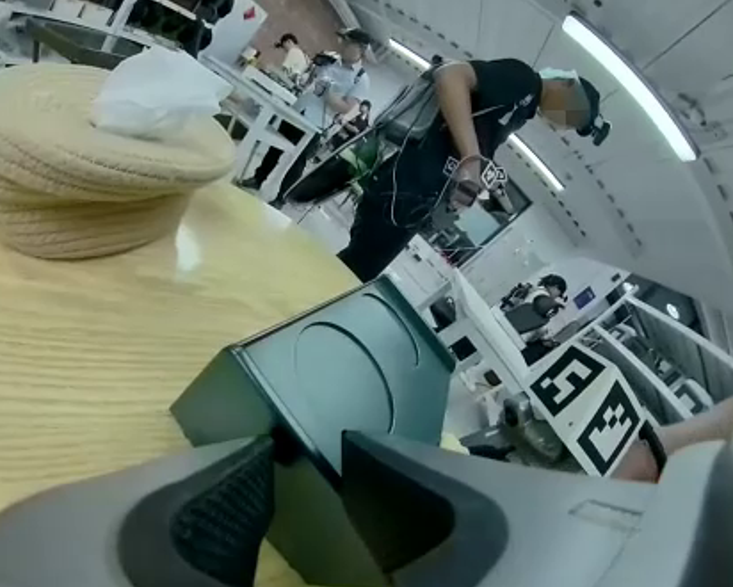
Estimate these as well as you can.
the spot at pixel (x=518, y=429) depth value ... 21.2 cm
the spot at pixel (x=228, y=347) observed depth ... 10.0 cm
the spot at pixel (x=271, y=95) camera distance ... 149.9 cm
camera range to the spot at pixel (x=408, y=338) ... 27.0 cm
nearer of the spot at pixel (x=54, y=379) and the spot at pixel (x=201, y=112) ... the spot at pixel (x=54, y=379)
